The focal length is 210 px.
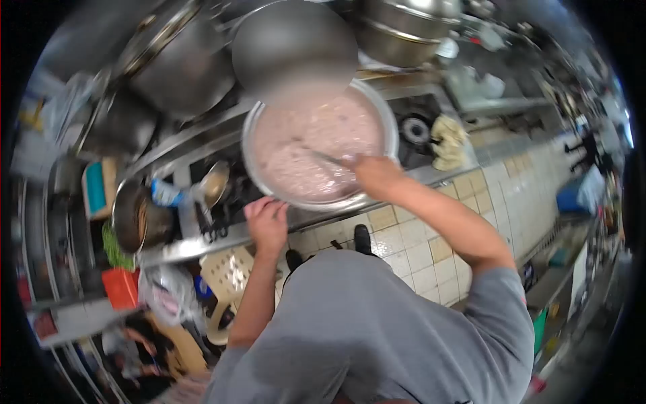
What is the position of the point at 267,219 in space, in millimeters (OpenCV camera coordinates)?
(-133, 42, 468)

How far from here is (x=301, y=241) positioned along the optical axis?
1588 mm

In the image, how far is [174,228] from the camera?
0.71 m

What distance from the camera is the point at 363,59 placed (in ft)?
2.18

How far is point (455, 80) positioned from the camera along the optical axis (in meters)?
0.75

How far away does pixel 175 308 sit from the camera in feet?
3.22

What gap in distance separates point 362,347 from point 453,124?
87.9 cm

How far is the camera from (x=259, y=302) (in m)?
0.42

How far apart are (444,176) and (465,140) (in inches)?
7.99

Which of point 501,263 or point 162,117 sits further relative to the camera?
point 162,117

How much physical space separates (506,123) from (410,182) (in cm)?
260.8

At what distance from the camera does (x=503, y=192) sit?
1.67 meters

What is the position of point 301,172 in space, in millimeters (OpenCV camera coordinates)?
(-66, -81, 584)

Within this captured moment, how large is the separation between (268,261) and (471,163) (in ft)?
2.95

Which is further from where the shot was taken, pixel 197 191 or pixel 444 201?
pixel 197 191

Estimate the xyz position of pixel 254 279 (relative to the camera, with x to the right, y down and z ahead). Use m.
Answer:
(-0.165, 0.184, 0.443)

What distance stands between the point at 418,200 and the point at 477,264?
0.585ft

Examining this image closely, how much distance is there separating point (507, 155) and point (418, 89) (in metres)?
2.01

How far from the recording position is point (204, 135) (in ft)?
2.46

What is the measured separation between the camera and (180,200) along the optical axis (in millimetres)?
731
